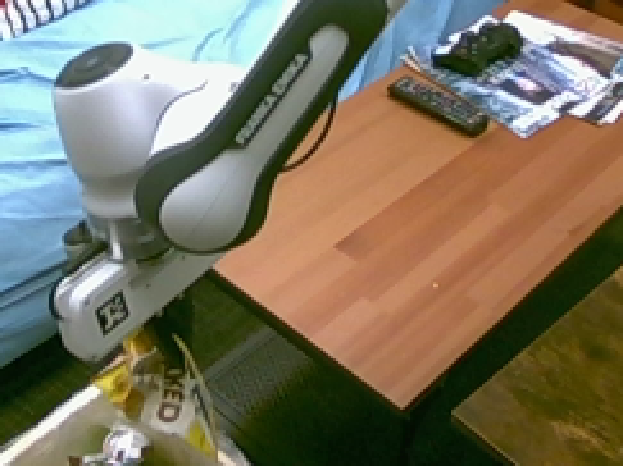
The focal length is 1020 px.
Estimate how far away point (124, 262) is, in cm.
88.9
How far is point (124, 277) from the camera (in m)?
0.89
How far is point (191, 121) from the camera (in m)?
0.79
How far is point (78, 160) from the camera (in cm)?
83.6
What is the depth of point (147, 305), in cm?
92.3
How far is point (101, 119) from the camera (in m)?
0.81
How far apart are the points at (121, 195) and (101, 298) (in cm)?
9.6
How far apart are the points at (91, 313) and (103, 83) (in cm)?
20.8
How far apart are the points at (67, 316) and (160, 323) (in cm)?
10.7
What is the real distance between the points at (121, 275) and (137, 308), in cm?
4.3
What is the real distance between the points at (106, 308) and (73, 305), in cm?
3.3
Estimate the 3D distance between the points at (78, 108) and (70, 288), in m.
0.16
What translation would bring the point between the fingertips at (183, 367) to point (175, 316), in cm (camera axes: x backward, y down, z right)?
4.3, -6.0, 0.0
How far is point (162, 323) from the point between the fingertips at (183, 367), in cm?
7.8
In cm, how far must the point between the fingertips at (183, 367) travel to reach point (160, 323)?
8.1
